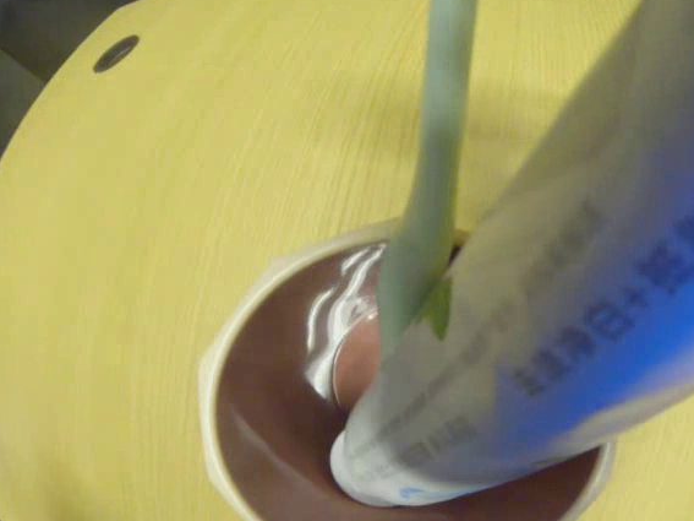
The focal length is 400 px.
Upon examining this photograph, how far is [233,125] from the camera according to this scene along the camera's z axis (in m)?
0.27

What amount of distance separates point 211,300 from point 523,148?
22.3cm

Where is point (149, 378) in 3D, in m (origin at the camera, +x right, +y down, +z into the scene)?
(-0.142, 0.087, 0.241)

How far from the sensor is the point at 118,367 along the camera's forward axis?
25.0 cm

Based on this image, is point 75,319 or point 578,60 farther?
point 75,319

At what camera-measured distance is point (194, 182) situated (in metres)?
0.26

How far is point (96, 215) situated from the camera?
0.28 m

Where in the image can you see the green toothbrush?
(437,136)

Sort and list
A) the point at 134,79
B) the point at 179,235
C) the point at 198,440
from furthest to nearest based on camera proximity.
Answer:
the point at 134,79, the point at 179,235, the point at 198,440

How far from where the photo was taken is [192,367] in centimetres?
23.5

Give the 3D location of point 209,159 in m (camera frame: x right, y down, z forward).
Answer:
(-0.100, -0.083, 0.264)

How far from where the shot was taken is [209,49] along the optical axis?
11.73 inches

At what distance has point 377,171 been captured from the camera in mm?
235

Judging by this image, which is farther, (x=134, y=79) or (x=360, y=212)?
(x=134, y=79)

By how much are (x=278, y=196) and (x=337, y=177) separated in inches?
1.55

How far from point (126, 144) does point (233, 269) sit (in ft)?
0.60

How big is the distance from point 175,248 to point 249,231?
59 mm

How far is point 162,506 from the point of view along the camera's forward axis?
0.22 m
